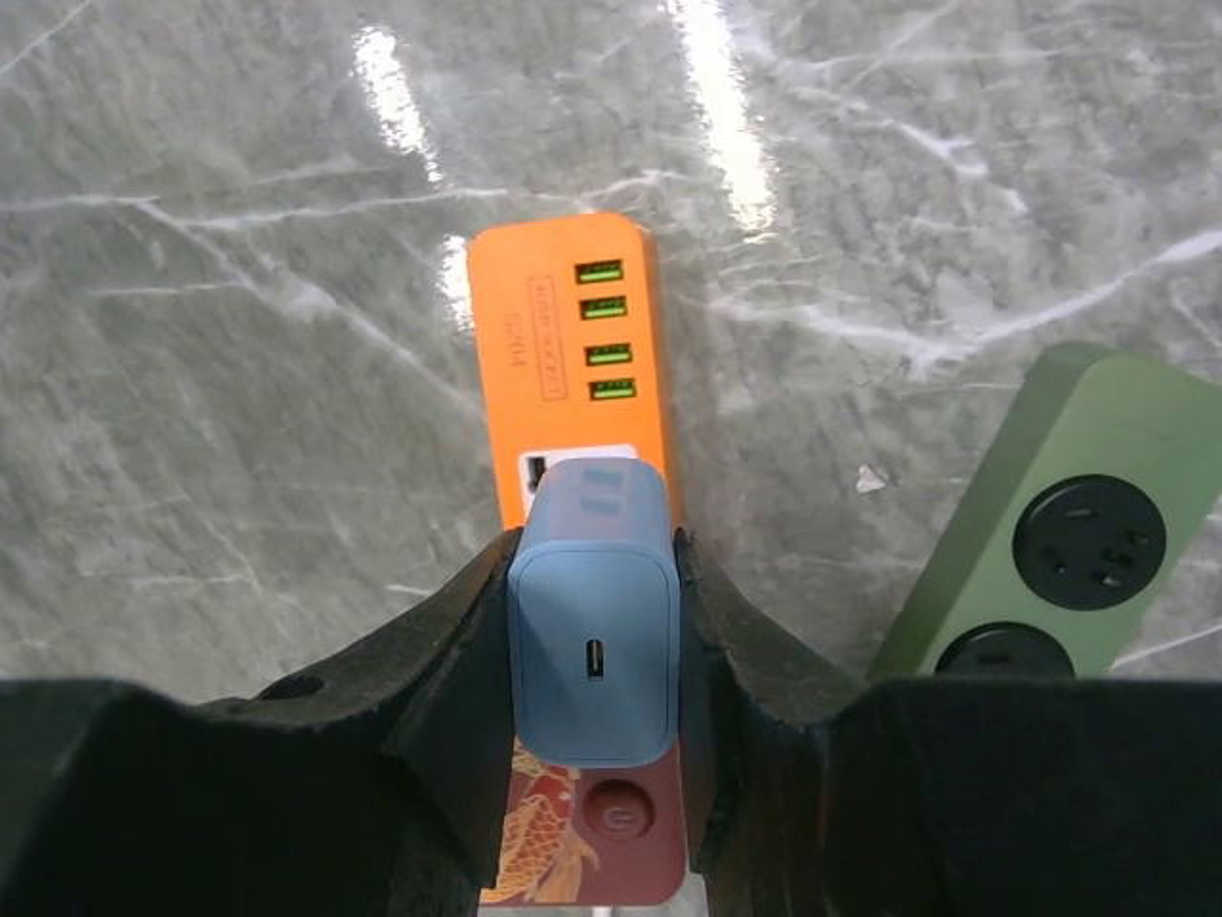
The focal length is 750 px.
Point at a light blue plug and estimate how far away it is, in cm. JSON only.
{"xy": [592, 574], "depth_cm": 11.6}
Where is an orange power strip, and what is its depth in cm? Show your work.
Location: (566, 304)
Edge pixels: (483, 386), (665, 365)
Apparent size = sqrt((665 - 483)^2 + (386 - 365)^2) = 183 px
True size ≈ 5.1 cm
Distance from the camera = focal length * true size / apparent size = 750 * 5.1 / 183 = 20.9 cm
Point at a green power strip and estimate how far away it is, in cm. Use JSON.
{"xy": [1096, 482], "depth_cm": 19.0}
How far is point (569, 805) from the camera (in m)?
0.163
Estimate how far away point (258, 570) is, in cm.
26.7
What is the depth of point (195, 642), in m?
0.278
